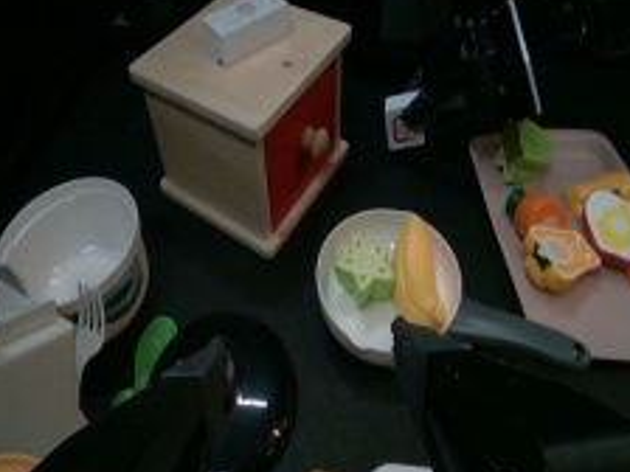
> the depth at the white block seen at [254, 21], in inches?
15.2 inches
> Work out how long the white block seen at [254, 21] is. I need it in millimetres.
77 millimetres
